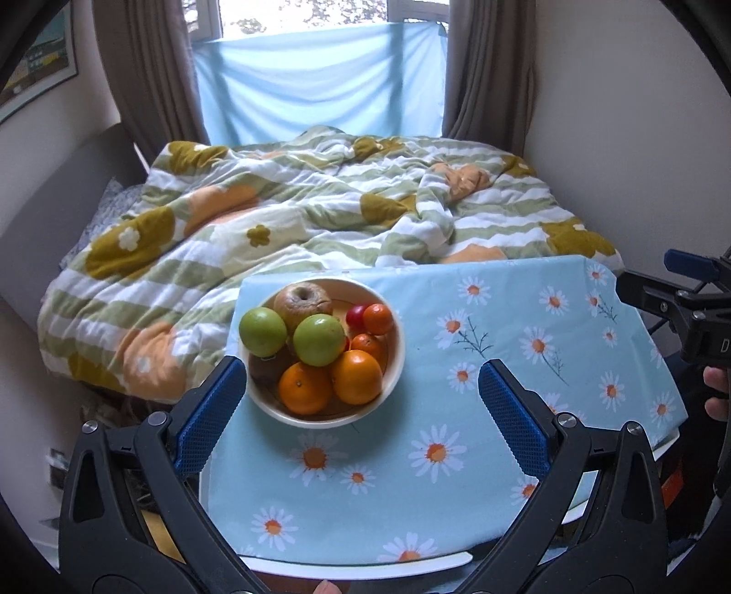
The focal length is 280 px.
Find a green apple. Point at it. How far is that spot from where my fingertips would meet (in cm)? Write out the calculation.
Where the fingertips would meet: pixel (363, 352), depth ≈ 13.1 cm
Green apple: pixel (318, 339), depth ≈ 26.4 cm
Ahead = object depth − fingertip depth = 26.4 − 13.1 = 13.3 cm
Right of the fingertips ≈ -4.3 cm
Down from the fingertips ≈ 2.3 cm
Distance = √(ahead² + right² + down²) = √(13.3² + (-4.3)² + 2.3²) = 14.2 cm
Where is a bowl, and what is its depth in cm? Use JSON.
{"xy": [346, 294], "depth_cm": 38.0}
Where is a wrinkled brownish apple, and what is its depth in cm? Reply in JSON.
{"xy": [298, 302], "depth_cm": 31.3}
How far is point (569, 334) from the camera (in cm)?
34.1
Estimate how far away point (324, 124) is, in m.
1.340
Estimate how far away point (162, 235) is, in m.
0.684
